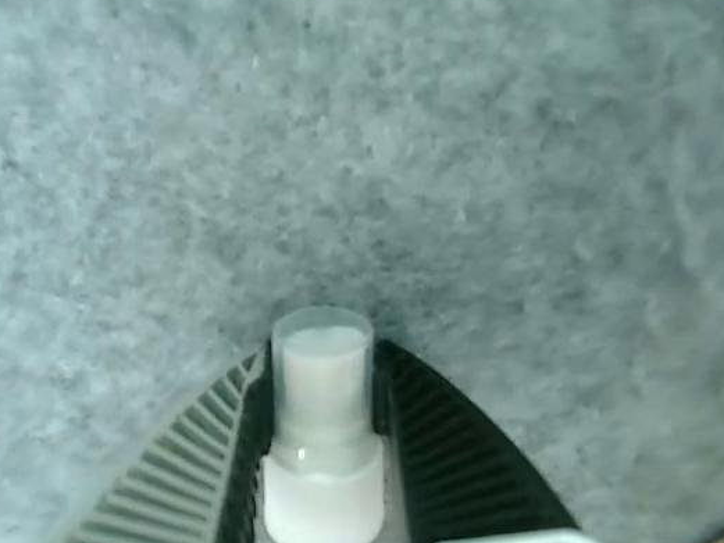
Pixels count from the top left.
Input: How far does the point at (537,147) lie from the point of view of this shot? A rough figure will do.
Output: 10 cm.
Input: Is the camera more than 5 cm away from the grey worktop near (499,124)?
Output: Yes.
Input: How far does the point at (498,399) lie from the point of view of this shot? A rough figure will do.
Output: 13 cm.
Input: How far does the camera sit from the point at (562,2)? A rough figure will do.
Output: 9 cm.
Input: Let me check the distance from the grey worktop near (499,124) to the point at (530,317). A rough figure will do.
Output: 4 cm.
